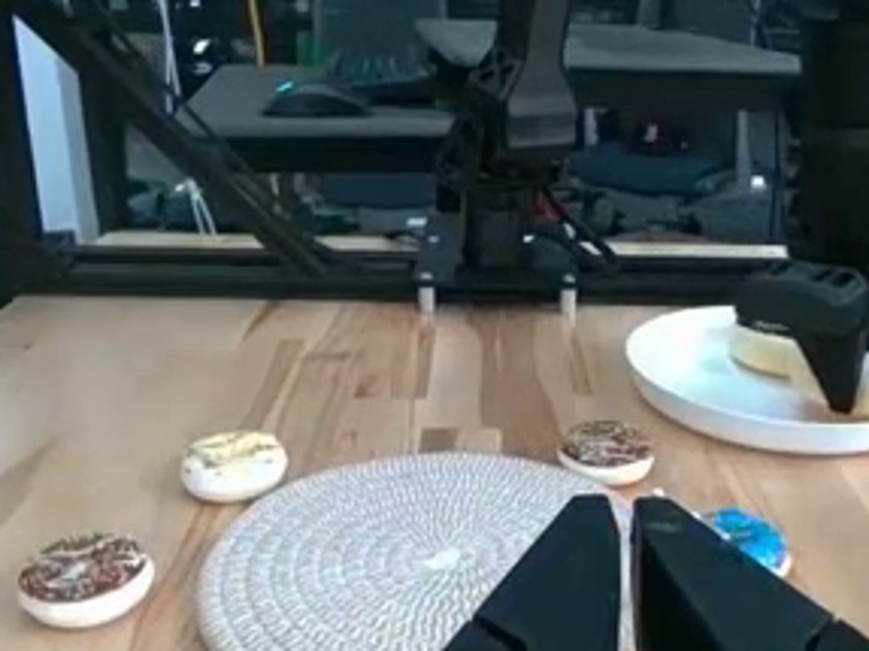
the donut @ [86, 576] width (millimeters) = 49
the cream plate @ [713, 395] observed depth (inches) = 22
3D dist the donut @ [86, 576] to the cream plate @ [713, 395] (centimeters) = 34
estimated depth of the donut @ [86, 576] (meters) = 0.38
